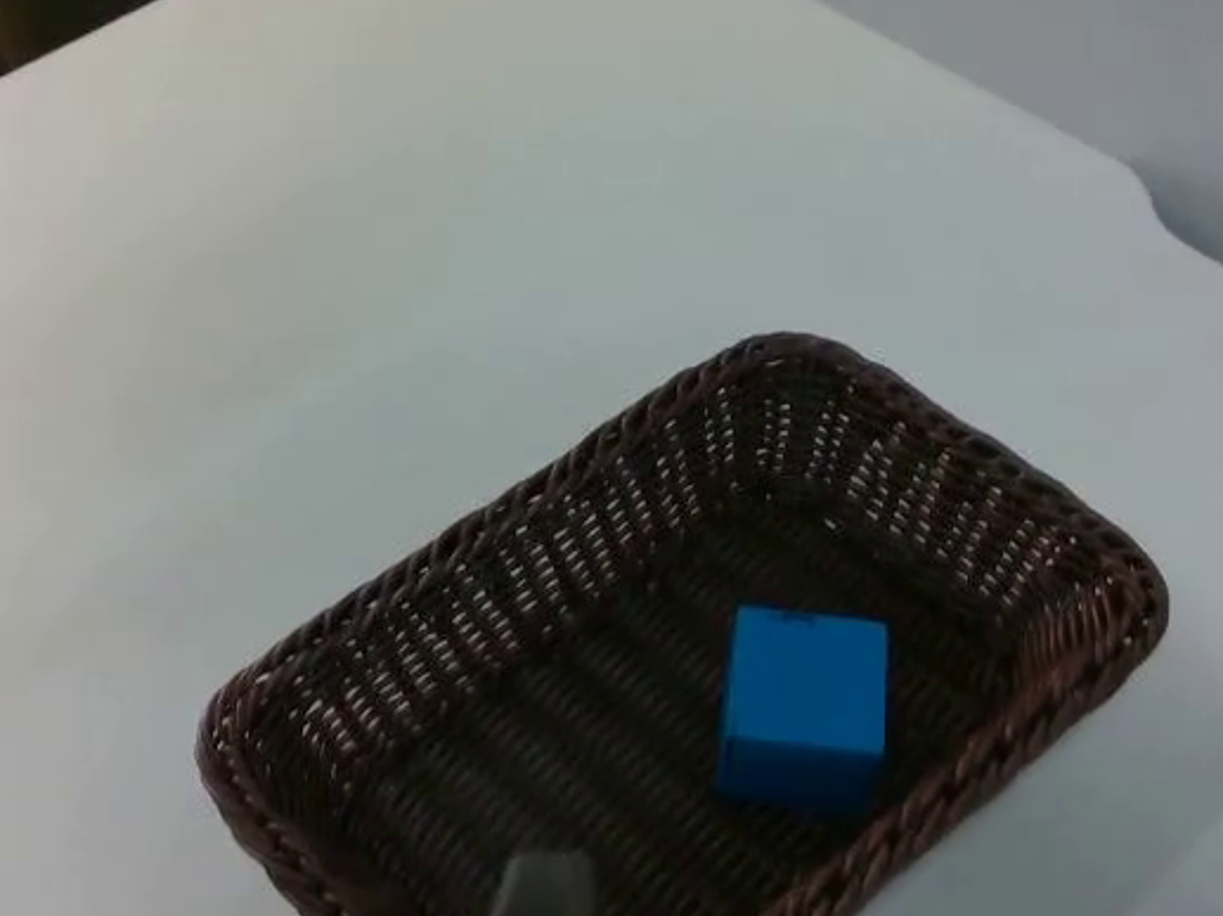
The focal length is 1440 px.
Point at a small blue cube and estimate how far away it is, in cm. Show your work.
Location: (805, 682)
Opposite edges: (795, 807), (816, 616)
Apparent size = sqrt((816 - 795)^2 + (807 - 616)^2) = 192 px
Actual size ≈ 6.8 cm
Depth = focal length * actual size / apparent size = 1440 * 6.8 / 192 = 51.0 cm
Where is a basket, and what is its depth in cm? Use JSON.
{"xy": [512, 694], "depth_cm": 54.3}
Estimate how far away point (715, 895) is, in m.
0.492
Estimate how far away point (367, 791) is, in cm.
52.3
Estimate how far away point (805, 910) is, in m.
0.422
